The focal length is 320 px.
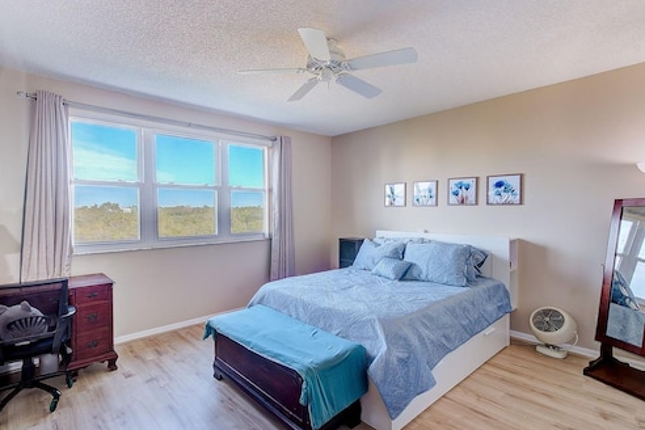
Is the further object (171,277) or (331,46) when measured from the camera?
(171,277)

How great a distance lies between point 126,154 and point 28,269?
1423mm

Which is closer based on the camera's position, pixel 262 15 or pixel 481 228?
pixel 262 15

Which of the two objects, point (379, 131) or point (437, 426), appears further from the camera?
point (379, 131)

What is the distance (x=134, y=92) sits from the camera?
318 centimetres

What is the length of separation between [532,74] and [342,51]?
1.85 meters

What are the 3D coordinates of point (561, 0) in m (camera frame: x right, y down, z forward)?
(1.36, -1.24, 2.01)

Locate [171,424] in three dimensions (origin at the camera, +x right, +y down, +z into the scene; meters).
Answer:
(-1.00, 1.38, 2.02)

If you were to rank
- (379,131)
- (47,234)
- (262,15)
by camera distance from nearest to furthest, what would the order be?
(262,15)
(47,234)
(379,131)

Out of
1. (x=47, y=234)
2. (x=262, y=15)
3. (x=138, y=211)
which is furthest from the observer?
(x=138, y=211)

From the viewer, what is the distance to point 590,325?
128 inches

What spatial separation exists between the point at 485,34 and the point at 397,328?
209 centimetres

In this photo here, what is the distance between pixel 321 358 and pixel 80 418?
1.71 m

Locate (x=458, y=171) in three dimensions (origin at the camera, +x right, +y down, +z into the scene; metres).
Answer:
(1.59, -0.52, 4.02)

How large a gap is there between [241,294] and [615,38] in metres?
4.29

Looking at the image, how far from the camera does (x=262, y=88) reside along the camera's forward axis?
10.3 feet

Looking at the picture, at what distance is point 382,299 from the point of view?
2664 mm

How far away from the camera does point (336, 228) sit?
17.7ft

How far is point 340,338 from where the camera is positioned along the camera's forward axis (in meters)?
2.22

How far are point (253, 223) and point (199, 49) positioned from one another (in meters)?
2.53

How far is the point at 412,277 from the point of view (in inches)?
136

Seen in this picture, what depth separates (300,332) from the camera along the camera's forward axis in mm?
2333

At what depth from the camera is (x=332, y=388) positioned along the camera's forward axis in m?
1.88
